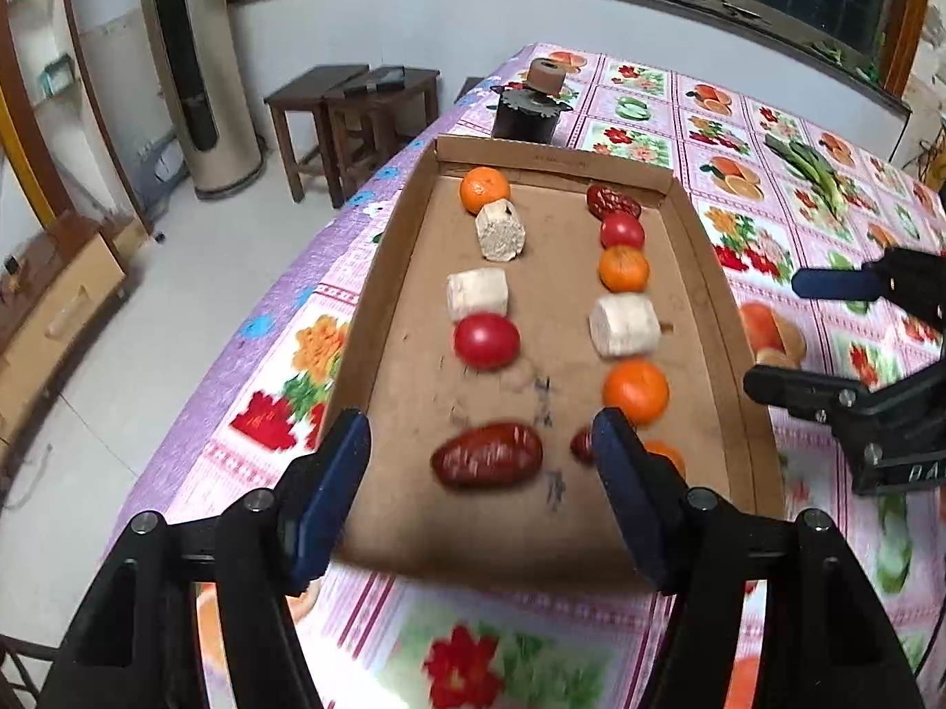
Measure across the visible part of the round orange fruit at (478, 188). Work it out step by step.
True size ≈ 3.5 cm
Edge pixels: (460, 198), (504, 176)
Size in pixels = sqrt((504 - 460)^2 + (198 - 176)^2) = 49 px
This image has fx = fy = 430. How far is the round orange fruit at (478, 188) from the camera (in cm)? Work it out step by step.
Depth = focal length * true size / size in pixels = 430 * 3.5 / 49 = 30.7 cm
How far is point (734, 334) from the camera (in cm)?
21.8
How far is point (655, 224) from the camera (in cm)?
32.6
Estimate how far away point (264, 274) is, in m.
1.320
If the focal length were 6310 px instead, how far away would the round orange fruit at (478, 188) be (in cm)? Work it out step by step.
Depth = focal length * true size / size in pixels = 6310 * 3.5 / 49 = 450.7 cm
